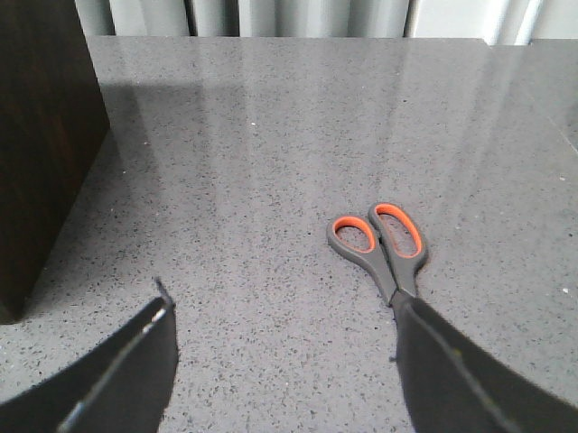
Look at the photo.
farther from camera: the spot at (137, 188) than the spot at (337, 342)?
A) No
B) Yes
B
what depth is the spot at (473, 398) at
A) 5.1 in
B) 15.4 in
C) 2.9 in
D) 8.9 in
C
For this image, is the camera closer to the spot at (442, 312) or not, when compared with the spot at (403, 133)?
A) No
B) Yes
B
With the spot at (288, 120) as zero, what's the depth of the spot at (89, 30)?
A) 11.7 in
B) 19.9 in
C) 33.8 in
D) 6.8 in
D
